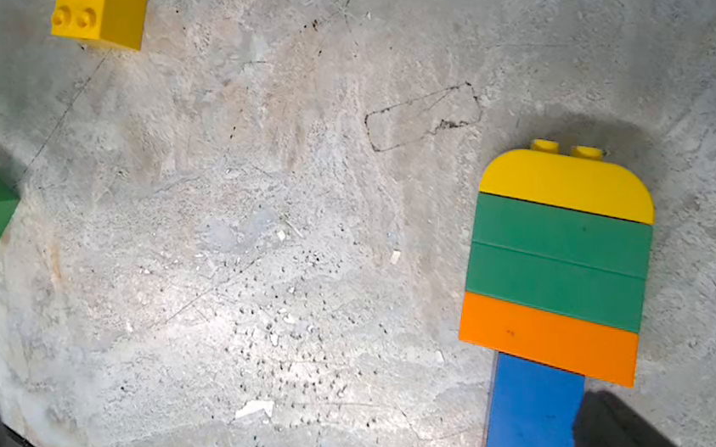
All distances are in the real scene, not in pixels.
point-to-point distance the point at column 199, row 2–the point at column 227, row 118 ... 6.4 centimetres
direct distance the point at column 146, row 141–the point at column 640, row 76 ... 24.9 centimetres
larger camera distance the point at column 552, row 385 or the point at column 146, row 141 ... The point at column 146, row 141
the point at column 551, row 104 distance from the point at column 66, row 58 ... 27.2 centimetres
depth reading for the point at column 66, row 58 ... 31.9 centimetres
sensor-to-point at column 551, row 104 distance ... 27.3 centimetres
